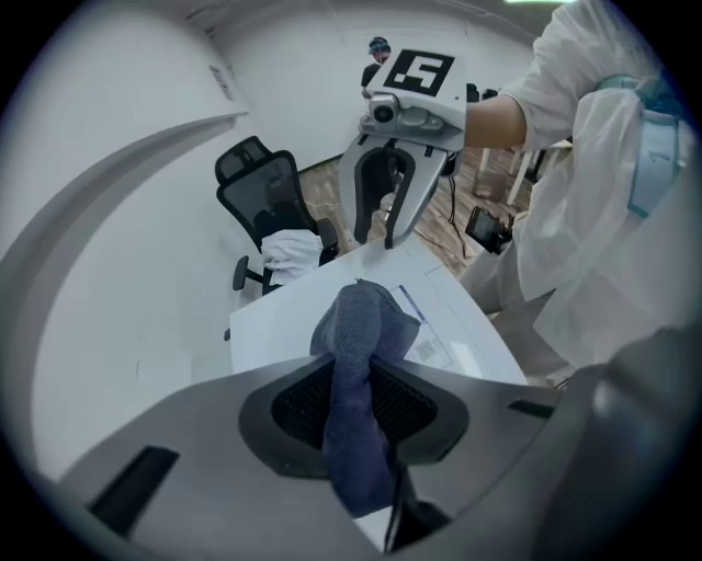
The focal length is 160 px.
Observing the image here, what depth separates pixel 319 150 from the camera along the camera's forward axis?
2.366m

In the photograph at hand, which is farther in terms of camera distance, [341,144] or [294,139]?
[341,144]

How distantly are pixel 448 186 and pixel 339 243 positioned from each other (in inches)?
62.17

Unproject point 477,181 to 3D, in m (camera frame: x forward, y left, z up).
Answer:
(1.498, -1.478, 1.135)

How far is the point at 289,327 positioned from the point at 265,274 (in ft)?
3.072

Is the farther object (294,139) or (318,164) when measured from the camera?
(318,164)

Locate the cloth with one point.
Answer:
(358,361)

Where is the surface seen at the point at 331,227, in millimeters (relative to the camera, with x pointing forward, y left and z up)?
(850, 104, 268)

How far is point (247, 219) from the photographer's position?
2.891 feet

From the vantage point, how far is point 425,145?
115 millimetres

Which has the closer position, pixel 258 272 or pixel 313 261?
pixel 313 261

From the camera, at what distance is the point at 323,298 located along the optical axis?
0.602 feet

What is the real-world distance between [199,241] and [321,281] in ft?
3.179

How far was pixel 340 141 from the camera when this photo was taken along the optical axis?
235.3 cm

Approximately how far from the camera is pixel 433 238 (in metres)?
1.461

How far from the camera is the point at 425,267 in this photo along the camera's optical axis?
0.174 meters

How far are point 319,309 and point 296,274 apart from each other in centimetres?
77.8

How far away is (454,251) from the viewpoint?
1.352m
